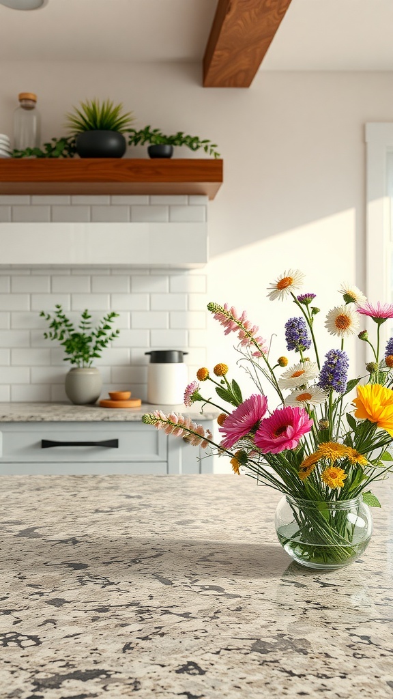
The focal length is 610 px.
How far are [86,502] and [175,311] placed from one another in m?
2.23

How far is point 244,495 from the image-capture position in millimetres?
1406

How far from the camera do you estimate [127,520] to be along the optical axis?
1198mm

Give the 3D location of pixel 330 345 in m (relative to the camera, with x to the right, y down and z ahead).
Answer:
(0.78, -0.03, 3.54)

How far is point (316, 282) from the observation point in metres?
3.62

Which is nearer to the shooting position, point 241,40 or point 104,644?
point 104,644

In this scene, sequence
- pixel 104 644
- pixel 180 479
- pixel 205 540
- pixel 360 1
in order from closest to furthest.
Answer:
pixel 104 644 < pixel 205 540 < pixel 180 479 < pixel 360 1

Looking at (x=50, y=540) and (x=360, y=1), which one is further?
(x=360, y=1)

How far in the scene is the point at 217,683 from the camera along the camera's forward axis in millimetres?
624

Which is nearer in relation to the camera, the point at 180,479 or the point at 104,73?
the point at 180,479

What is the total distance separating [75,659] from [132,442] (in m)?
2.19

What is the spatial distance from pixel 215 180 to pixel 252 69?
0.71 meters

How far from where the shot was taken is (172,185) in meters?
3.17

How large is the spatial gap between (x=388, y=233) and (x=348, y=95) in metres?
0.85

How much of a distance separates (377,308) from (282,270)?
2.69m

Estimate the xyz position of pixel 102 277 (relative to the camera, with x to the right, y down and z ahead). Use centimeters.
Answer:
(-54, -41, 348)

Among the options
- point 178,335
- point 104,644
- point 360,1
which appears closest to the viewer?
point 104,644

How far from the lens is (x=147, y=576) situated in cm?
91

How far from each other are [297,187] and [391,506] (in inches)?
105

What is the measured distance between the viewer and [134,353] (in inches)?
138

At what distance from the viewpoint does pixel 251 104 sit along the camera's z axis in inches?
141

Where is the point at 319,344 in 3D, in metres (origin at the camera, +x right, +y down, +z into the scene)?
(0.72, -0.03, 3.52)

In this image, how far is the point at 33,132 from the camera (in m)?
3.35
